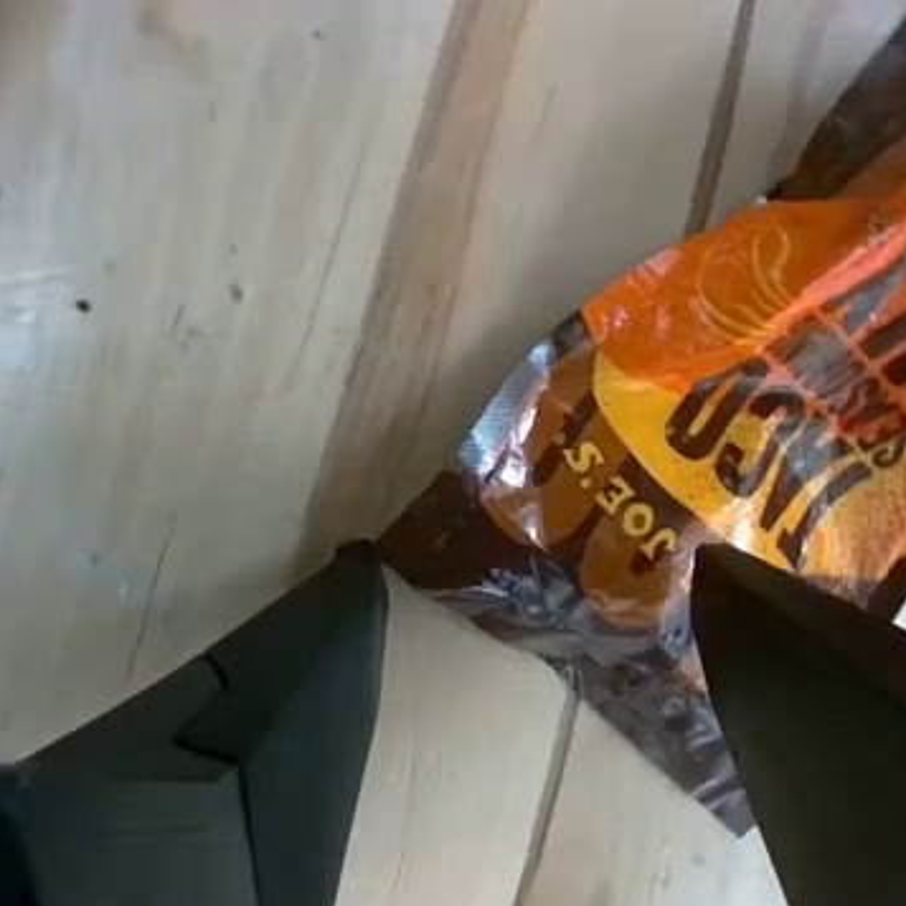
Q: Is the target, the taco mix packet at 767,404, left or right of where the fingers are?
A: right
Q: camera image wise should i go up or down to be aiming at the taco mix packet at 767,404
A: up
